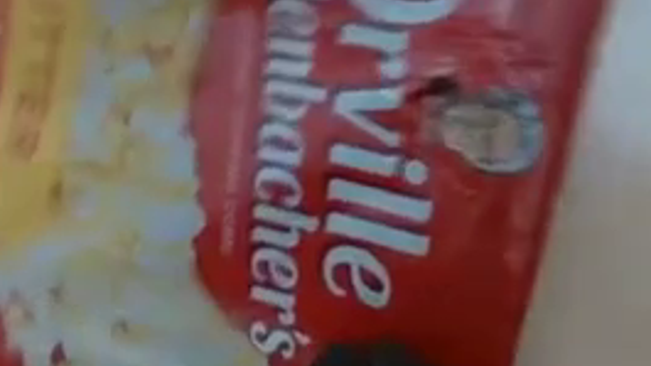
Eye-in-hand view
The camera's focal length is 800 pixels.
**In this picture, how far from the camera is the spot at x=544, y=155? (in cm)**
10.0 centimeters.

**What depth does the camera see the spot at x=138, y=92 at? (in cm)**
10.8 centimeters.

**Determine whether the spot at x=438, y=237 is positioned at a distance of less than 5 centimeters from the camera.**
Nope.

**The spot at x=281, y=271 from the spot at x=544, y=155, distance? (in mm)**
36 millimeters.

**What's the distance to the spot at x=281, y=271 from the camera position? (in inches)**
4.0 inches.

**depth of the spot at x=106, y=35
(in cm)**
11.0 centimeters.

